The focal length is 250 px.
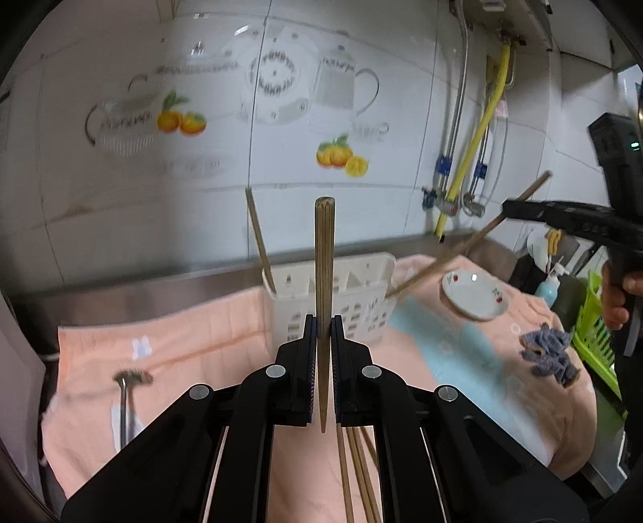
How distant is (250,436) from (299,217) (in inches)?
13.92

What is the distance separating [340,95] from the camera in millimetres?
307

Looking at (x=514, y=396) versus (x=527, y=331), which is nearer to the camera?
(x=514, y=396)

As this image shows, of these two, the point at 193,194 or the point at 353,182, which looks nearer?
the point at 193,194

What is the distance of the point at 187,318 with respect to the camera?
32.0cm

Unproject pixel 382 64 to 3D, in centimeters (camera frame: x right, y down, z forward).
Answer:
(9.6, -31.8, 30.3)

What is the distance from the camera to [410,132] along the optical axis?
397 millimetres

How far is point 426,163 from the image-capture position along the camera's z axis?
1.496 ft

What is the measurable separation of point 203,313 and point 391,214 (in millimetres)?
385

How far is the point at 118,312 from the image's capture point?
269 mm

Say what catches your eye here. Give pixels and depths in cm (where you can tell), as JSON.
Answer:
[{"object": "peach towel", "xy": [201, 342], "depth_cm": 31.8}, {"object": "green rack", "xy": [595, 334]}, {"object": "metal utensil", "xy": [123, 404]}, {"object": "white utensil holder", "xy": [364, 284]}, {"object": "grey cloth", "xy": [549, 356]}, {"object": "small white plate", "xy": [476, 296], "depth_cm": 52.7}]

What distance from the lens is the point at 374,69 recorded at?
30.3 cm

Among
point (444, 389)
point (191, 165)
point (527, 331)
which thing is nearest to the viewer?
point (444, 389)

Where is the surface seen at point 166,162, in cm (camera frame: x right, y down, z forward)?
(-19.6, -12.2, 24.7)

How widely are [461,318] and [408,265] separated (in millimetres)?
173

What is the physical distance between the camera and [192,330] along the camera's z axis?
1.037 feet

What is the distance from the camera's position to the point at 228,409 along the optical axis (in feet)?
0.21

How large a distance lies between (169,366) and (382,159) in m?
0.48
